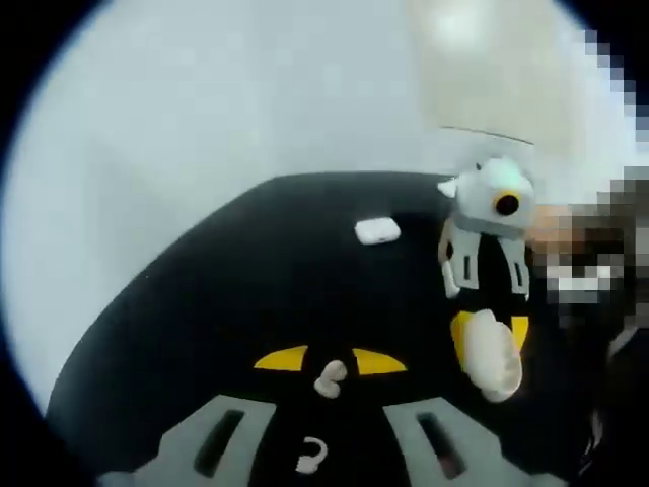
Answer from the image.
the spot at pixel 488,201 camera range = 5.8 in.
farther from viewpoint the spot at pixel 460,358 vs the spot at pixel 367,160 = The spot at pixel 367,160.
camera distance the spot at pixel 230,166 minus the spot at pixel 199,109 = 6.4 in.
